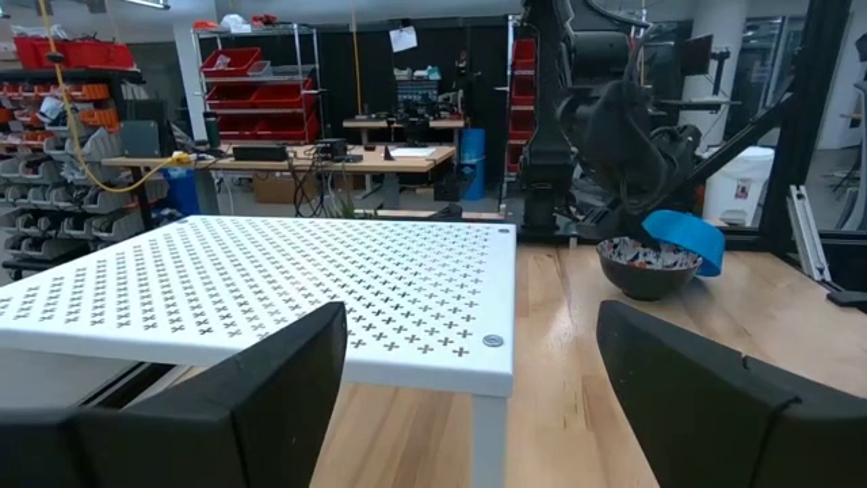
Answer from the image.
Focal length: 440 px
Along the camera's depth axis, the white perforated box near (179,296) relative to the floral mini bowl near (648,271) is closer.
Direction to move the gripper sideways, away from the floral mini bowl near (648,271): left.
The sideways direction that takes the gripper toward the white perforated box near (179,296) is left.
